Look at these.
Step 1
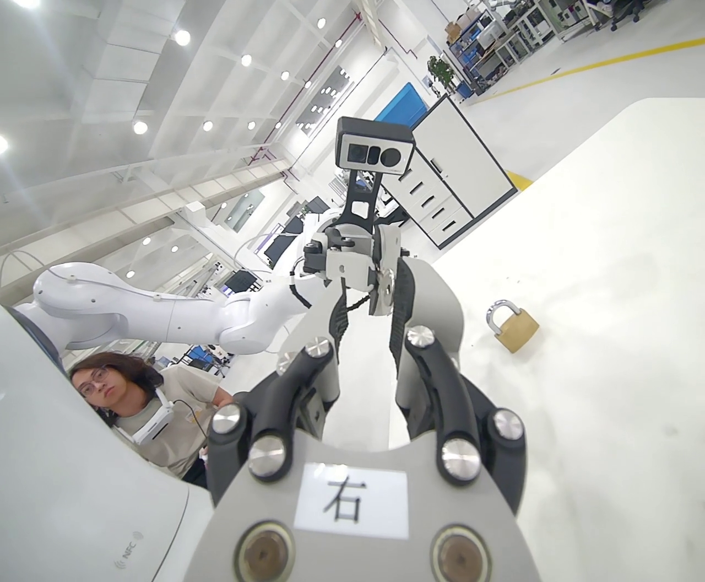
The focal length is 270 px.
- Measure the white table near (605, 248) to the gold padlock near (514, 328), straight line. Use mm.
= 143
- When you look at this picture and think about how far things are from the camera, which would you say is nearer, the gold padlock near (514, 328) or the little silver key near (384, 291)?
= little silver key
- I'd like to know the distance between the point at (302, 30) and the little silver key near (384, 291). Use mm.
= 6507
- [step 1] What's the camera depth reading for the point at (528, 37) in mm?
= 4702
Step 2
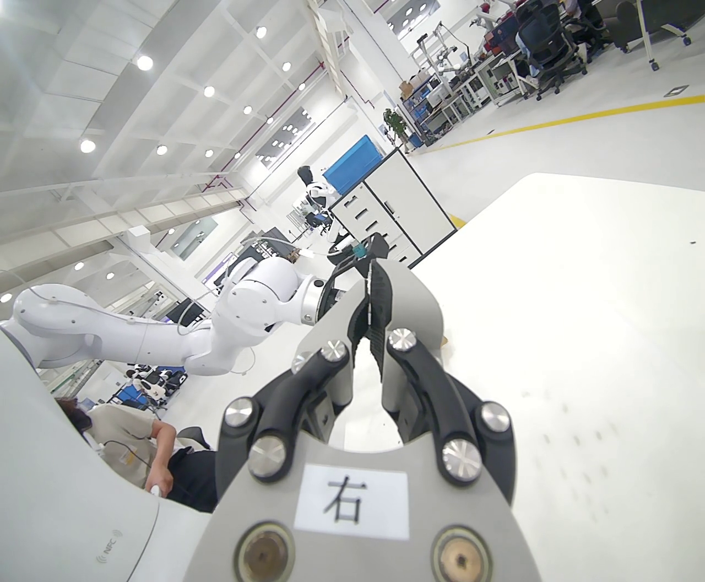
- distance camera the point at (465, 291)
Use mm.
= 480
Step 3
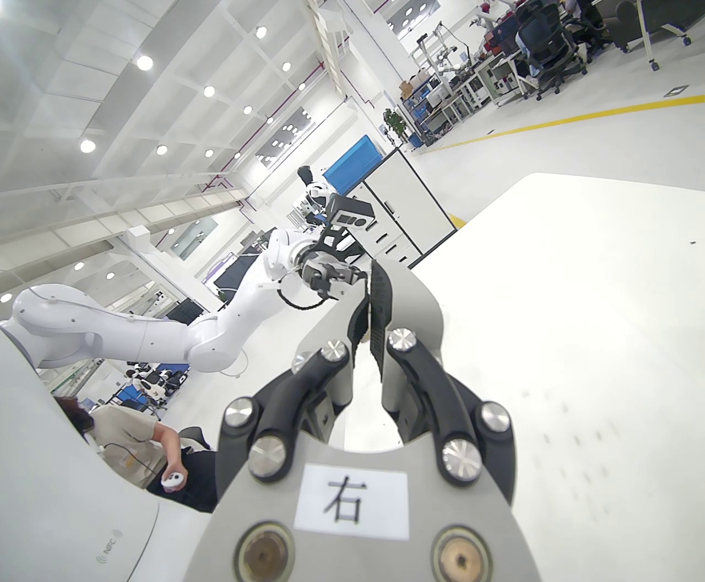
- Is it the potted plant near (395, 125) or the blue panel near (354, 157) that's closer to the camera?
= blue panel
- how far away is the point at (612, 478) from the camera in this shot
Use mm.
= 174
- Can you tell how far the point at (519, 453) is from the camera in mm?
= 237
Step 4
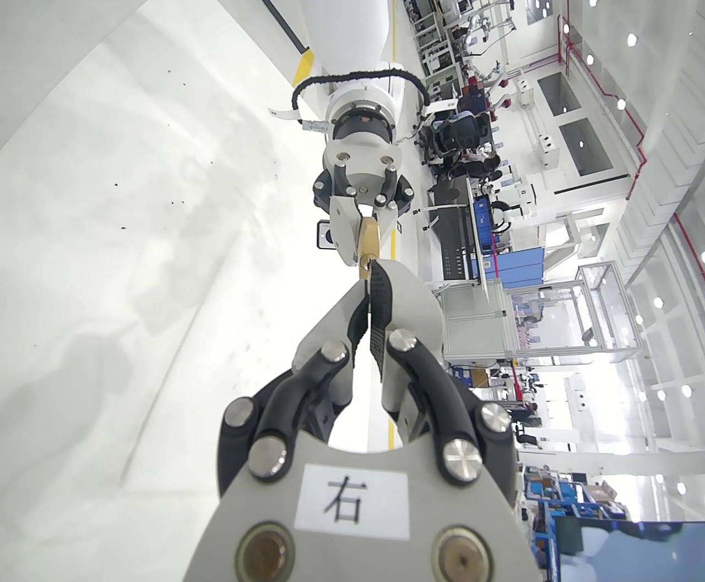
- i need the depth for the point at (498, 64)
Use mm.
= 5506
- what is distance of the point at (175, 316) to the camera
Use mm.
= 276
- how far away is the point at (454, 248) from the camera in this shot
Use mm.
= 3118
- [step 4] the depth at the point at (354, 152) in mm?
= 250
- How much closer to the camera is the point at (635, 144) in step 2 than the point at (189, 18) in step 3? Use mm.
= 1395
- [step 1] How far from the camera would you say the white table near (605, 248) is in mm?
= 290
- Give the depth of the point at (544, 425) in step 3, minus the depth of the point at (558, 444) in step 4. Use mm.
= -4938
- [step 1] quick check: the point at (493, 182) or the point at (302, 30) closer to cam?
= point at (493, 182)
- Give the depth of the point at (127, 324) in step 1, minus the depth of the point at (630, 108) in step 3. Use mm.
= -1336
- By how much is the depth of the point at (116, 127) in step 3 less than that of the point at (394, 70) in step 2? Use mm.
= 1827
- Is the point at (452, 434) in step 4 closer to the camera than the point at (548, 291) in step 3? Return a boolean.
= true
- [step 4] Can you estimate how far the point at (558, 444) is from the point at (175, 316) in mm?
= 7555
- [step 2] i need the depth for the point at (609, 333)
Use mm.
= 251
